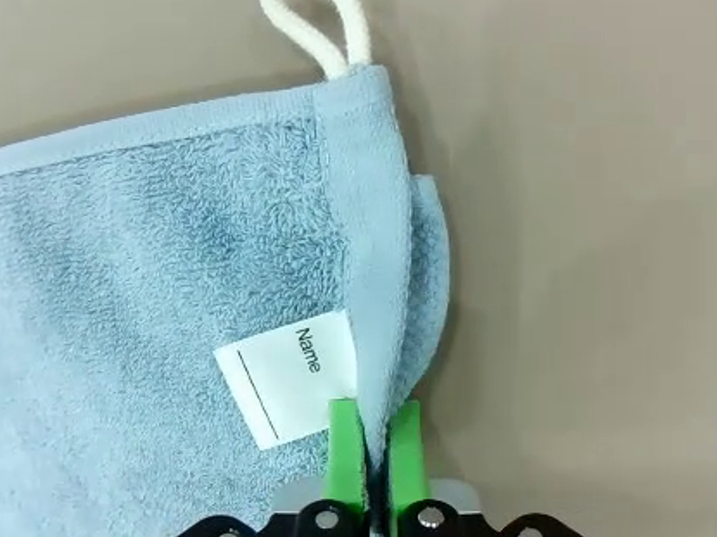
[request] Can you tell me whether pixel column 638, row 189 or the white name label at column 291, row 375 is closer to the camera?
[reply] Pixel column 638, row 189.
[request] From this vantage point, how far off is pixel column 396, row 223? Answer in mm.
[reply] Around 135 mm.
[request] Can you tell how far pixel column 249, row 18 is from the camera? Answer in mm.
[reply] Around 140 mm.
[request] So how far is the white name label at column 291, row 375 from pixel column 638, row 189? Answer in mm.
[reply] Around 94 mm.
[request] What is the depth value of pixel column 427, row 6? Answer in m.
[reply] Around 0.131 m.
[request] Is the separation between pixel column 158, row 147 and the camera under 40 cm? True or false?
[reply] True.
